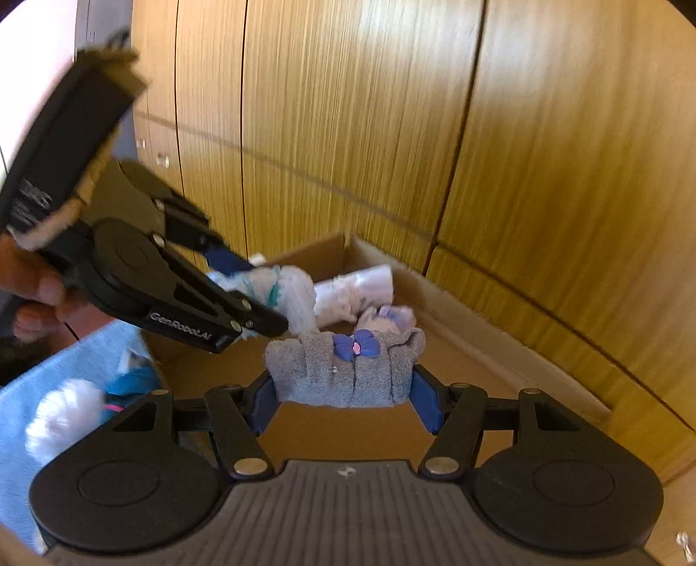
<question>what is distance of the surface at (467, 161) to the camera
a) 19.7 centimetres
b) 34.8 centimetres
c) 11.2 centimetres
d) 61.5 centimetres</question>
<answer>a</answer>
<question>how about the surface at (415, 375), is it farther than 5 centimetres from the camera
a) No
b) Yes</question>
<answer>b</answer>
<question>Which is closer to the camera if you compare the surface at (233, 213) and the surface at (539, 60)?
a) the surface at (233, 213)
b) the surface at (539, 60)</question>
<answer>b</answer>
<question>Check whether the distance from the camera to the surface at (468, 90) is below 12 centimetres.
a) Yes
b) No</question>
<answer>b</answer>
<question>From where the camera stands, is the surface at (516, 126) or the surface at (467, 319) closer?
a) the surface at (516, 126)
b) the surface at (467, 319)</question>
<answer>a</answer>
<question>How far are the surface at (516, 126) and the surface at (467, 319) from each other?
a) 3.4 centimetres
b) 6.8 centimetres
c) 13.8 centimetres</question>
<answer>c</answer>
